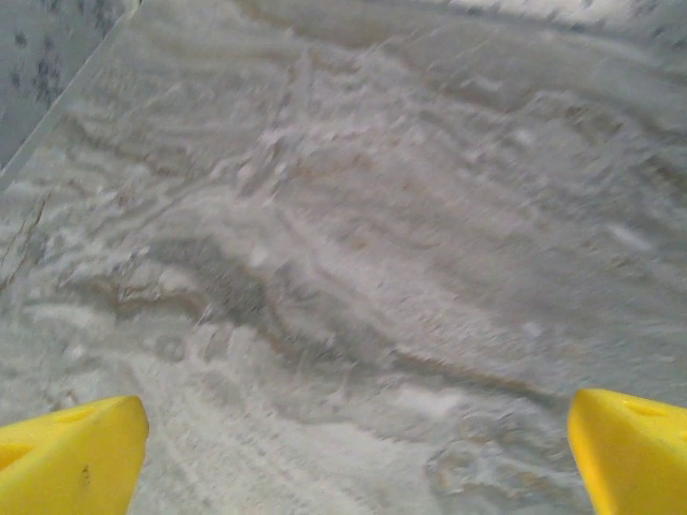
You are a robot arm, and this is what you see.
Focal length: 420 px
Could you estimate how far the spot at (146, 384) is from the camera?
22.7 cm
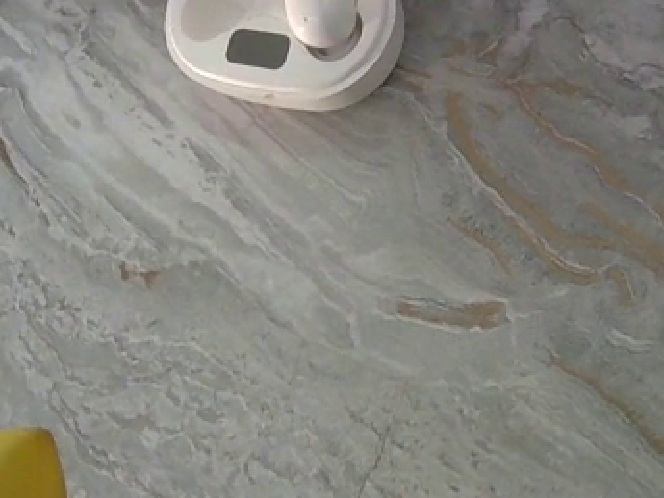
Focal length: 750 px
Could you estimate how far the spot at (91, 412) is from the camera?
19.4 cm
